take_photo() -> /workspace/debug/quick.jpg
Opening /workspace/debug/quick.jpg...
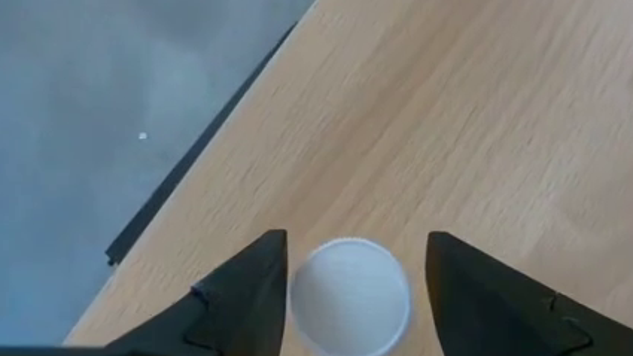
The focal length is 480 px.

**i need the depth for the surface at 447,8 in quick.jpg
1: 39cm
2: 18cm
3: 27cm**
2

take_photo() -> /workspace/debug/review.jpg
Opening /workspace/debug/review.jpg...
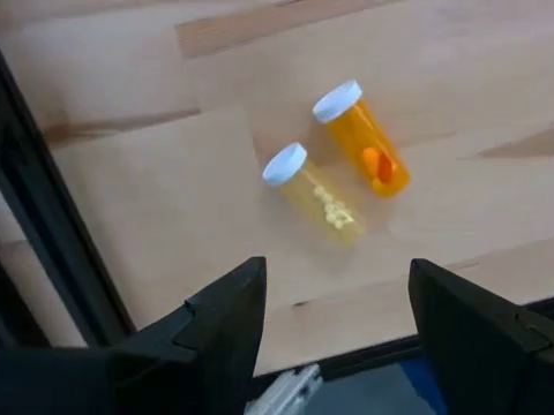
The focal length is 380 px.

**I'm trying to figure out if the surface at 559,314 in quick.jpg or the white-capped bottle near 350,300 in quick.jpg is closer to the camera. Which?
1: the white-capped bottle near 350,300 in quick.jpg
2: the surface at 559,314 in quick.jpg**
2

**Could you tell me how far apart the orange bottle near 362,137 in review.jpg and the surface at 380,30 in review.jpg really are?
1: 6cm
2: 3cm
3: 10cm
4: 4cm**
1

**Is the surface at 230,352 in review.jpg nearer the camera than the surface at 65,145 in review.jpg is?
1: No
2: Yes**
2

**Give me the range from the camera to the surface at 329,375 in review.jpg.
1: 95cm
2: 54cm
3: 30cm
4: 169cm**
3

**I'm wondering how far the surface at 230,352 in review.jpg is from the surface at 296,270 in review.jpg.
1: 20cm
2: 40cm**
1

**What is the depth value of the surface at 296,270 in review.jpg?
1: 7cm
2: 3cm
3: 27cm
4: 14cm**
3

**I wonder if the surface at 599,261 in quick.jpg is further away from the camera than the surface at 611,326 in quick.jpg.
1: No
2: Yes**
2

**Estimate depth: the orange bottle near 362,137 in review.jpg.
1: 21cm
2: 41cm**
1

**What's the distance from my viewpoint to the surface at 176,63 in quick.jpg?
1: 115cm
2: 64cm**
1

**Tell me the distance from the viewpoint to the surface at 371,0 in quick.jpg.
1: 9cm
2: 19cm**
2

